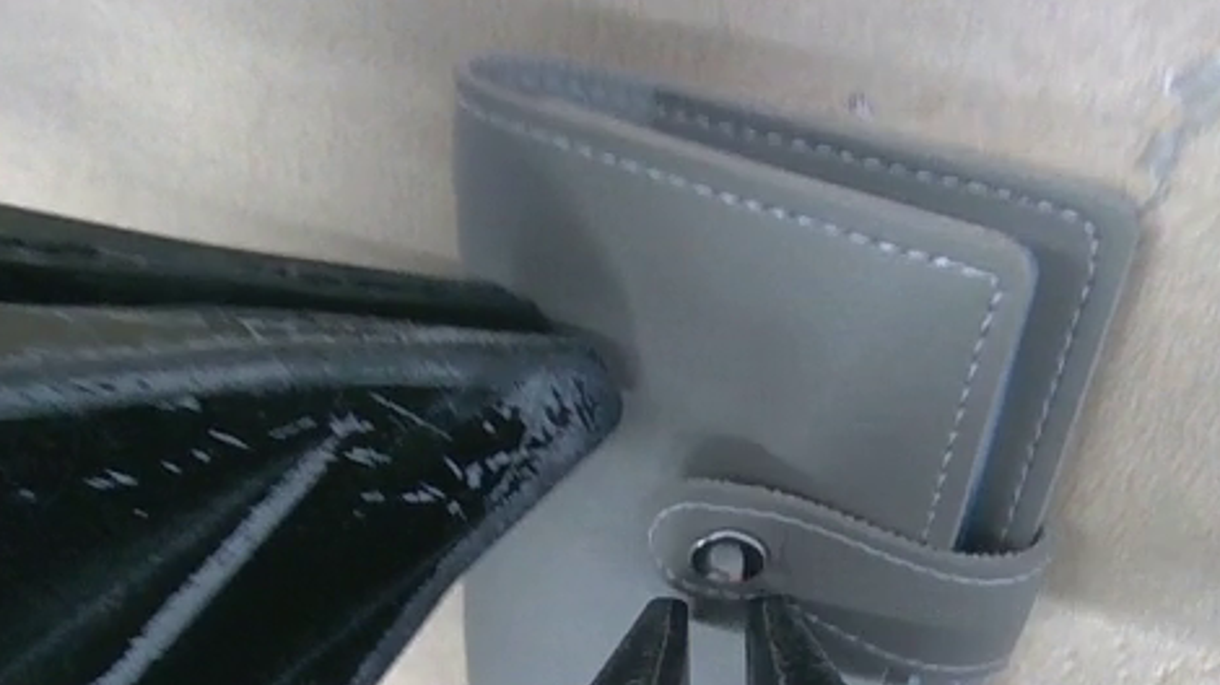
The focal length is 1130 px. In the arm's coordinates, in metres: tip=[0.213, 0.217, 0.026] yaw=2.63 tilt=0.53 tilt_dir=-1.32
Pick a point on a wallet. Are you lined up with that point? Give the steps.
Wallet: pixel (834, 289)
Spot straight below the gripper: (731, 600)
Gap right in the image ≈ 0.014 m
Gap up in the image ≈ 0.047 m
Image right, in the arm's axes = (cos(yaw), sin(yaw)) = (cos(2.63), sin(2.63)) = (-0.872, 0.490)
Image up, in the arm's axes = (-sin(yaw), cos(yaw)) = (-0.490, -0.872)
Move = gap right × image right + gap up × image up = 0.014 × (-0.872, 0.490) + 0.047 × (-0.490, -0.872) = (-0.035, -0.034) m
Target = tip + move = (0.213, 0.217) + (-0.035, -0.034) = (0.178, 0.183) m
Distance to move = √((-0.035)² + (-0.034)²) = 0.049 m
Lined up (within 0.02 m)? 0.049 ≥ 0.02, so no
